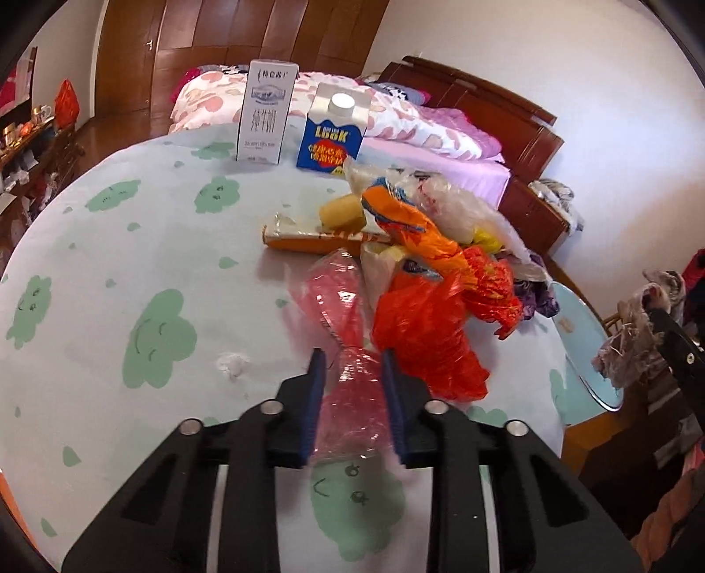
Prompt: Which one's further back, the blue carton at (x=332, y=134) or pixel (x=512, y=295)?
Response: I'd go with the blue carton at (x=332, y=134).

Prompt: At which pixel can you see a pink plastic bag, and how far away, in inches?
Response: (x=337, y=304), 5.9 inches

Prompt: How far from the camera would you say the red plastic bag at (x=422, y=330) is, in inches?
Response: Estimated at 4.7 inches.

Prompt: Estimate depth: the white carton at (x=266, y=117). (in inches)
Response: Somewhere near 10.0 inches.

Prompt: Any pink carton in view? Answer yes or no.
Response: No.

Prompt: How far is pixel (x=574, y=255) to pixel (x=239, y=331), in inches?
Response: Roughly 92.8 inches in a straight line.

